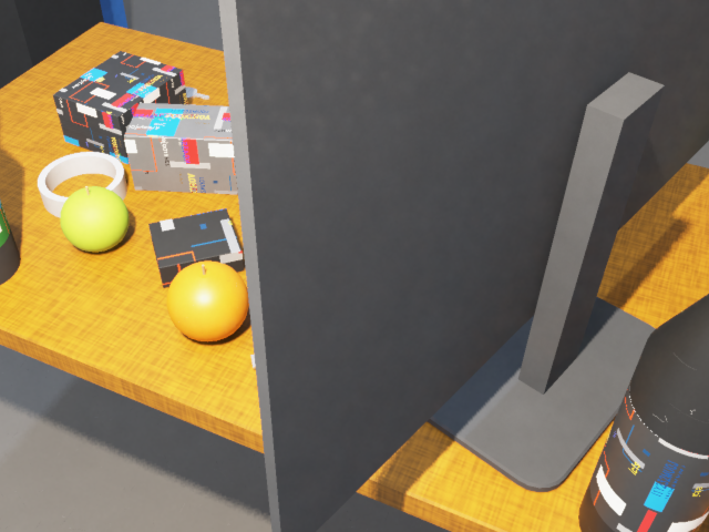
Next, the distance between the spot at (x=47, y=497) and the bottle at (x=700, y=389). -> 134.4 centimetres
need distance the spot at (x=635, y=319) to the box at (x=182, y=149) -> 48.5 centimetres
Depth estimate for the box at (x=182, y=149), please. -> 84.2 centimetres
